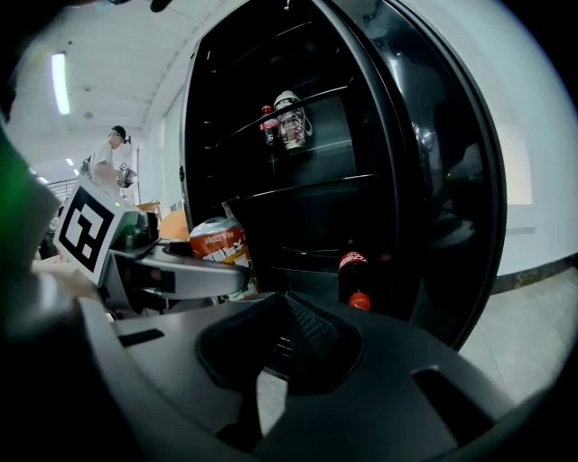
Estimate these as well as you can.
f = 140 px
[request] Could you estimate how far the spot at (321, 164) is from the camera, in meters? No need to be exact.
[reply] approximately 0.39 meters
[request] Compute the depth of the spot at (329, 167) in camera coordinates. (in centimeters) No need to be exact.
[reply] approximately 38 centimeters
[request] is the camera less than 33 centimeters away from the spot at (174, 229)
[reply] no
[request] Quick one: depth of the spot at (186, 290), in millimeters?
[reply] approximately 87 millimeters
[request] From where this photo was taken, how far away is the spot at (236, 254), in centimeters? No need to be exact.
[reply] approximately 13 centimeters
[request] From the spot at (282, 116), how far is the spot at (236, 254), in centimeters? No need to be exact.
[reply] approximately 42 centimeters
